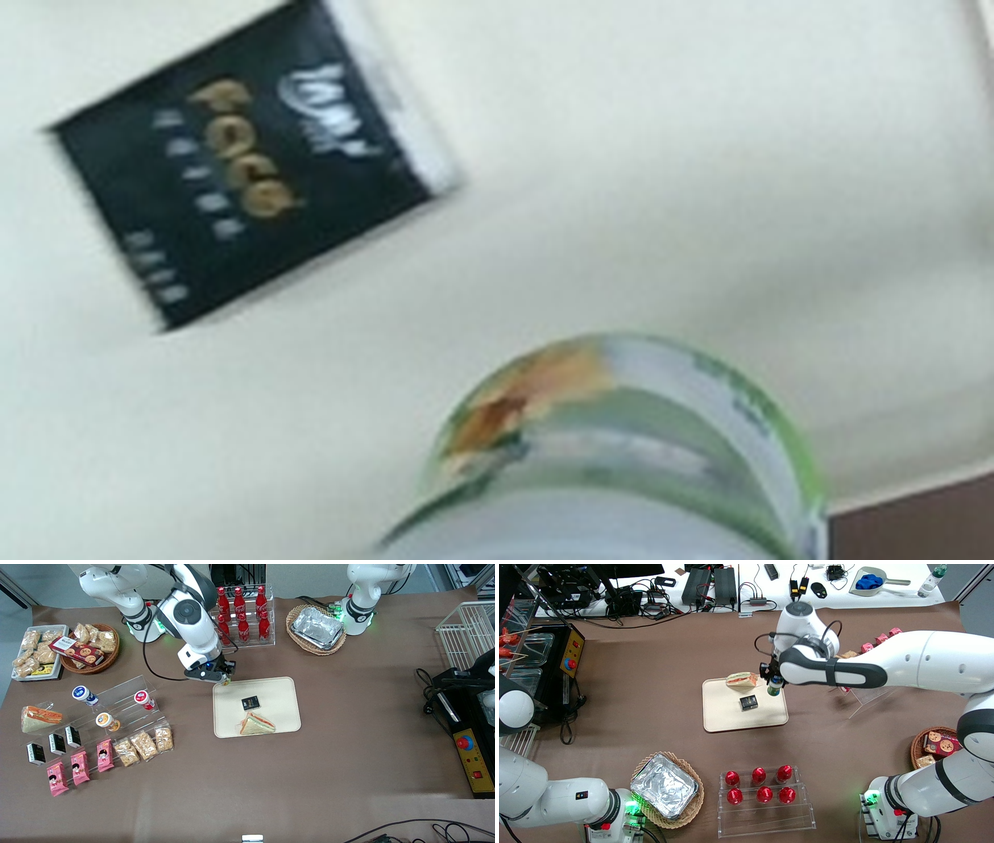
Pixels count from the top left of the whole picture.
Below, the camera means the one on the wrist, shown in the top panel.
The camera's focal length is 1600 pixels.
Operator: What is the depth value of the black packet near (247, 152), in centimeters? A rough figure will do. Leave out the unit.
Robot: 35
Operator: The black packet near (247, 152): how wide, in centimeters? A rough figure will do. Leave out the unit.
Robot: 7
